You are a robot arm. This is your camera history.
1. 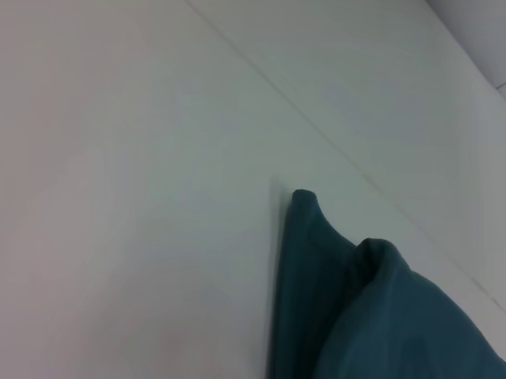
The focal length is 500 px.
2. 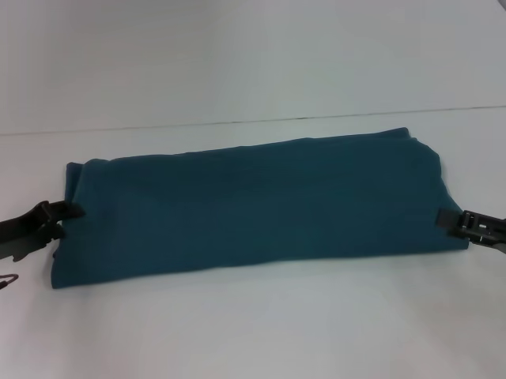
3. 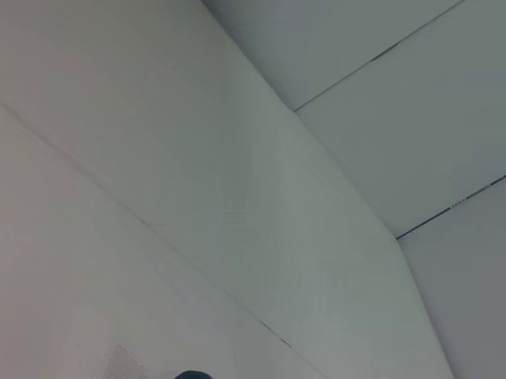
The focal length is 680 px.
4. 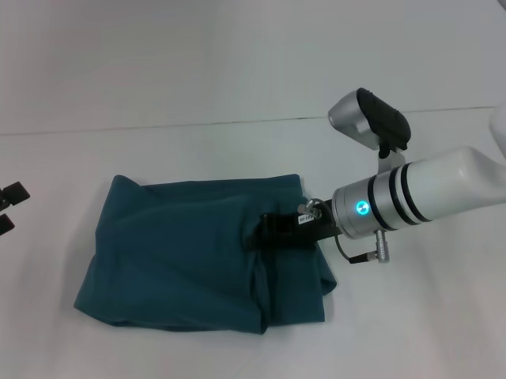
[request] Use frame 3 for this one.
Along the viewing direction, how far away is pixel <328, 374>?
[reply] around 62.1cm
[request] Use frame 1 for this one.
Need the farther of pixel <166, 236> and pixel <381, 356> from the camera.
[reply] pixel <381, 356>
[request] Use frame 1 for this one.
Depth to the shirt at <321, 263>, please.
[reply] around 27.0cm
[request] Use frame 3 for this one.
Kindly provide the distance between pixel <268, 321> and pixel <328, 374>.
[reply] around 9.6cm
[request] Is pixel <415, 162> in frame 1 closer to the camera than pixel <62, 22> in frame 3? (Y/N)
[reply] Y
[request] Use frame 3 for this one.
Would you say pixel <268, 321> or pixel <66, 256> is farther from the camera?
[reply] pixel <268, 321>
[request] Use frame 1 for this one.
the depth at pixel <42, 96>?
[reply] around 19.5cm
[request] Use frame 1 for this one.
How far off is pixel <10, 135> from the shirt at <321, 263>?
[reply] around 16.3cm
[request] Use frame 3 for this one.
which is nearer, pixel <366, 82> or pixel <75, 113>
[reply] pixel <75, 113>
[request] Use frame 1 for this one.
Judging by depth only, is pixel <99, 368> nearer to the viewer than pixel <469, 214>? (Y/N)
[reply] Y
